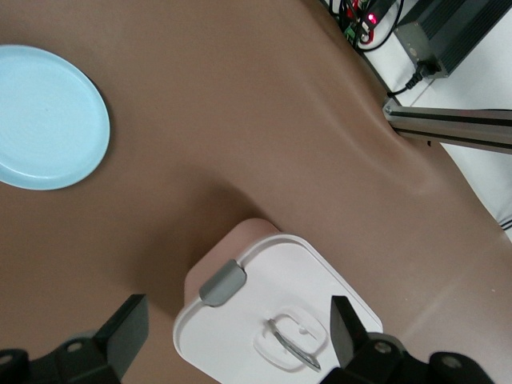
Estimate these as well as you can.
[request] Left/right offset of the light blue plate near <54, 115> with respect to the end effector?
A: 273 mm to the right
B: 273 mm to the left
[reply] B
[request] How far must the end effector move forward until its tips are level with the light blue plate near <54, 115>?
A: 274 mm
B: 430 mm
C: 174 mm
[reply] A
[request] by how far is the light blue plate near <54, 115> above or below the gripper axis in the wrist cam image
A: 149 mm up
B: 149 mm down
[reply] A
